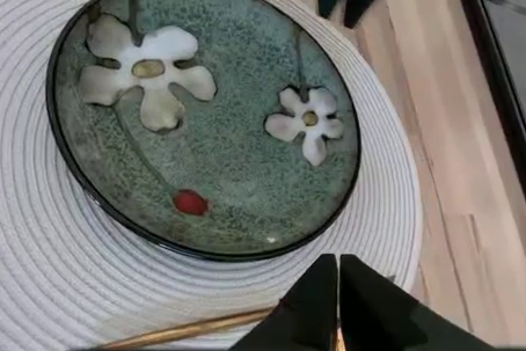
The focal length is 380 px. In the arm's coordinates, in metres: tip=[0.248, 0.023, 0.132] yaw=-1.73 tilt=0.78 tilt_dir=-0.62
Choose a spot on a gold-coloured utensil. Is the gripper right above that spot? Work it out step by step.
Gold-coloured utensil: pixel (185, 333)
Going straight down, the gripper lands at: (225, 307)
Gap right in the image ≈ -0.023 m
Gap up in the image ≈ -0.016 m
Image right, in the arm's axes = (cos(yaw), sin(yaw)) = (cos(-1.73), sin(-1.73)) = (-0.159, -0.987)
Image up, in the arm's axes = (-sin(yaw), cos(yaw)) = (0.987, -0.159)
Move = gap right × image right + gap up × image up = -0.023 × (-0.159, -0.987) + (-0.016) × (0.987, -0.159) = (-0.012, 0.025) m
New position = tip + move = (0.248, 0.023) + (-0.012, 0.025) = (0.236, 0.048) m
Distance to move = √((-0.012)² + 0.025²) = 0.028 m
Lined up (within 0.02 m)? 0.028 ≥ 0.02, so no
